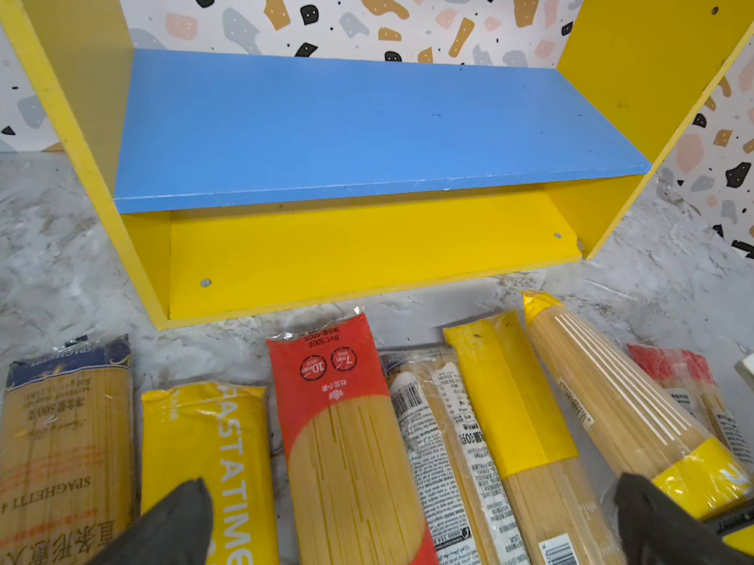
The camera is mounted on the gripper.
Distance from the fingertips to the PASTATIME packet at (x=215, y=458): 250 millimeters.
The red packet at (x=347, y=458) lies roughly 202 millimeters from the fingertips.
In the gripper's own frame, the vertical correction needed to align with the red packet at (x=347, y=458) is 143 millimeters down.
